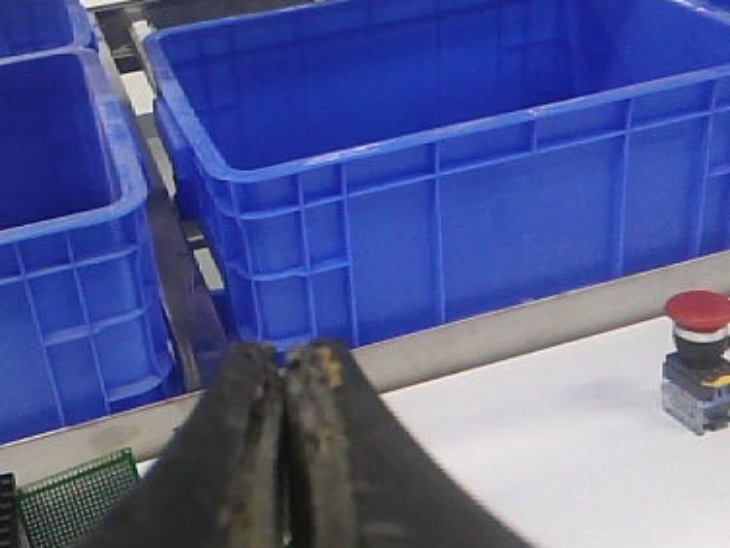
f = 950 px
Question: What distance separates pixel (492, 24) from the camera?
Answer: 919 mm, roughly.

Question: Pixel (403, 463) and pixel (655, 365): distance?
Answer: Around 608 mm.

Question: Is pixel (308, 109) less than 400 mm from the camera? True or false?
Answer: False.

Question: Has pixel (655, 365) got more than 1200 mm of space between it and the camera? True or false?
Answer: False.

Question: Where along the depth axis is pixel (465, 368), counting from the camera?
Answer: It's about 689 mm away.

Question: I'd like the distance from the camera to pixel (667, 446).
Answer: Pixel (667, 446) sits about 587 mm away.

